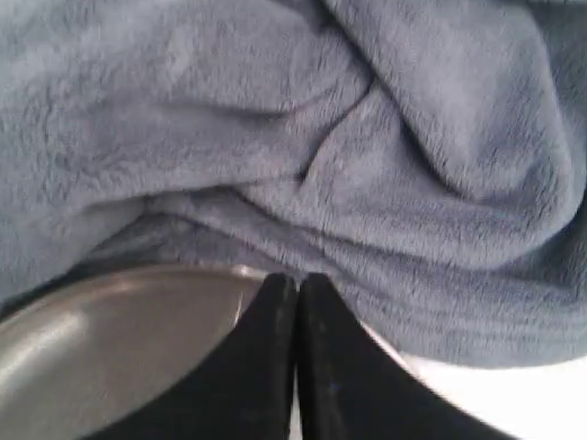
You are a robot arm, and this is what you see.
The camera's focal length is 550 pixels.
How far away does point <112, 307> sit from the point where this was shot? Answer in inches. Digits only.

9.4

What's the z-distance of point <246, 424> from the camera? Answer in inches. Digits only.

2.5

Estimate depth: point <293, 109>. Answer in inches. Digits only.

8.8

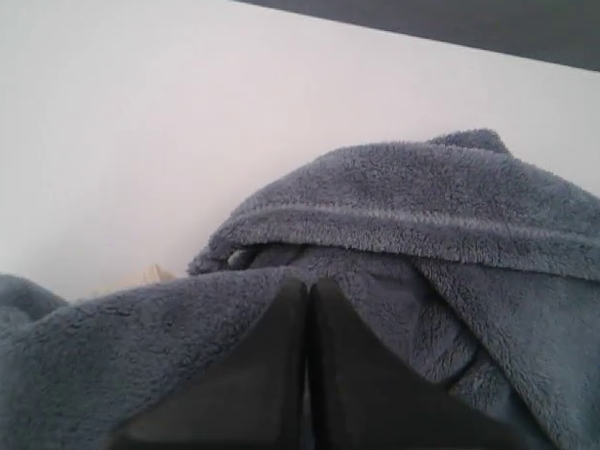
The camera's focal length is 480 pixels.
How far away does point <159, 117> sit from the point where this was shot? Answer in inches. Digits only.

13.0

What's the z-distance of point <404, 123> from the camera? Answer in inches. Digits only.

11.7

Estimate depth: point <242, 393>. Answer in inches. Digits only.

2.7

